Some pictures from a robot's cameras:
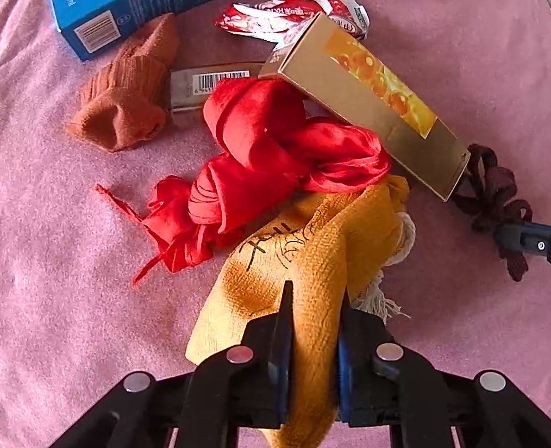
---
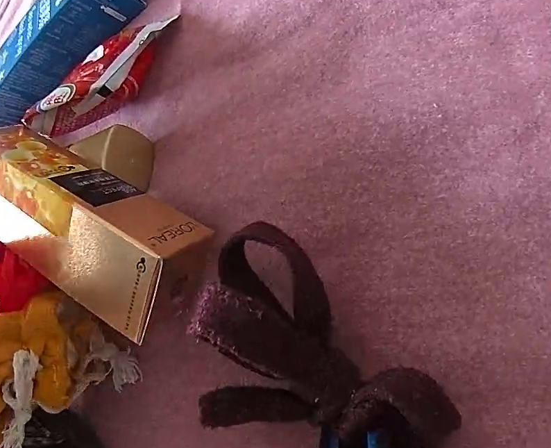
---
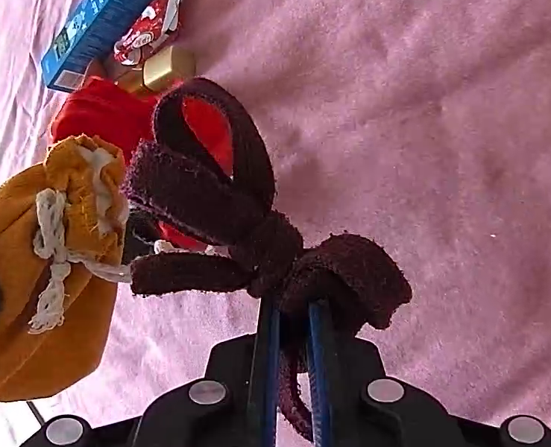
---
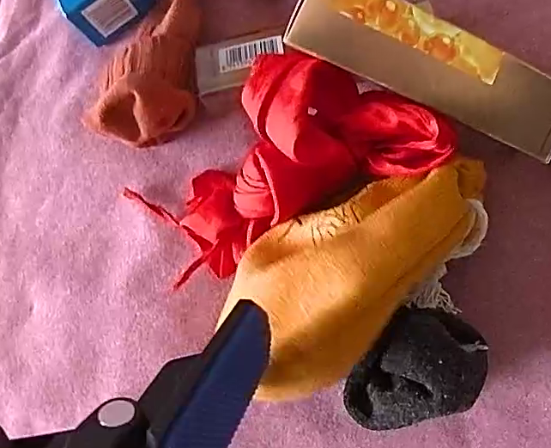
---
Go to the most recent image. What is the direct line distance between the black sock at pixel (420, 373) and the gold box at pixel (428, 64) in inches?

about 4.7 inches

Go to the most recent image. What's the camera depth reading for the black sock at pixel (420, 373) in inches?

about 6.9 inches

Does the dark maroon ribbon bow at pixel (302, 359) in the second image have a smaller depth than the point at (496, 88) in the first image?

yes

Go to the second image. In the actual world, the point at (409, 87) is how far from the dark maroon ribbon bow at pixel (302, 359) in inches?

about 3.9 inches

